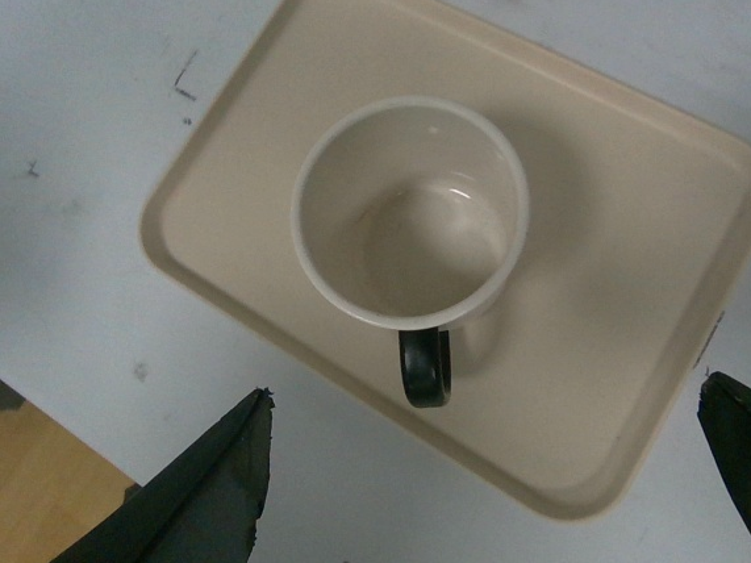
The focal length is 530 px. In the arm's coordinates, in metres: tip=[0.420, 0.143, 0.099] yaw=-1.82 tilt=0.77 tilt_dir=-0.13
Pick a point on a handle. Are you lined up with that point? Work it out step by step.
Handle: pixel (425, 347)
Spot straight below the gripper: (472, 399)
Error right in the picture ≈ -0.019 m
Error up in the picture ≈ 0.020 m
Picture right, in the arm's axes = (cos(yaw), sin(yaw)) = (cos(-1.82), sin(-1.82)) = (-0.247, -0.969)
Picture up, in the arm's axes = (-sin(yaw), cos(yaw)) = (0.969, -0.247)
Move = error right × picture right + error up × picture up = -0.019 × (-0.247, -0.969) + 0.020 × (0.969, -0.247) = (0.024, 0.013) m
New position = tip + move = (0.420, 0.143) + (0.024, 0.013) = (0.444, 0.156) m
Distance to move = √(0.024² + 0.013²) = 0.027 m
Lined up (within 0.02 m)? 0.027 ≥ 0.02, so no
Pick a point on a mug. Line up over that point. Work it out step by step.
Mug: pixel (411, 195)
Spot straight below the gripper: (472, 399)
Error right in the picture ≈ -0.035 m
Error up in the picture ≈ 0.115 m
Picture right, in the arm's axes = (cos(yaw), sin(yaw)) = (cos(-1.82), sin(-1.82)) = (-0.247, -0.969)
Picture up, in the arm's axes = (-sin(yaw), cos(yaw)) = (0.969, -0.247)
Move = error right × picture right + error up × picture up = -0.035 × (-0.247, -0.969) + 0.115 × (0.969, -0.247) = (0.120, 0.006) m
New position = tip + move = (0.420, 0.143) + (0.120, 0.006) = (0.540, 0.149) m
Distance to move = √(0.120² + 0.006²) = 0.120 m
Lined up before moving (within 0.02 m)? 0.120 ≥ 0.02, so no
